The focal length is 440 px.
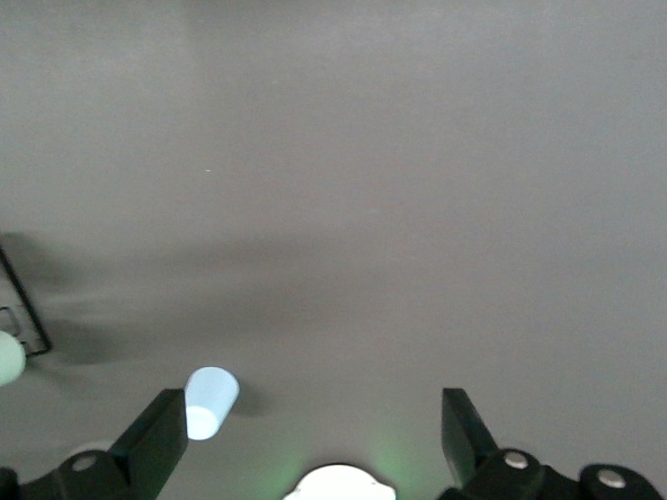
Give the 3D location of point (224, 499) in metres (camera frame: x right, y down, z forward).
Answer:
(-0.189, 0.435, 0.753)

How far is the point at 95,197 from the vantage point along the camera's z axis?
1.904 ft

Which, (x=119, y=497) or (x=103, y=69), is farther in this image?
(x=103, y=69)

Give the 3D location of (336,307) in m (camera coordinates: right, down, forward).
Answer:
(0.004, 0.084, 0.632)

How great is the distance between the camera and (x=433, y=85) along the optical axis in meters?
0.533

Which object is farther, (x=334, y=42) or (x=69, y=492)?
(x=334, y=42)

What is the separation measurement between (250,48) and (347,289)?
0.337 metres

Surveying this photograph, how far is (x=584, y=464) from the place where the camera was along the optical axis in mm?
726

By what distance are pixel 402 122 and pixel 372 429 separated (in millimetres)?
478

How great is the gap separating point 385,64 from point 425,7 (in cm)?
7.7

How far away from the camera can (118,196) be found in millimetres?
580

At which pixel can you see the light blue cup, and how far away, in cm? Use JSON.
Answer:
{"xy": [209, 401], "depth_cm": 60.6}

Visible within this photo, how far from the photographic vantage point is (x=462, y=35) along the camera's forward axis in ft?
1.690

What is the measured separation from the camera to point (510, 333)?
645mm

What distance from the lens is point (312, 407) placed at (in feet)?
2.260

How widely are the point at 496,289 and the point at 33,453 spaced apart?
2.601 feet

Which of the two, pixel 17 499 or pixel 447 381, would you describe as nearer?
pixel 17 499

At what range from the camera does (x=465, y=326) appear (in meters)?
0.641
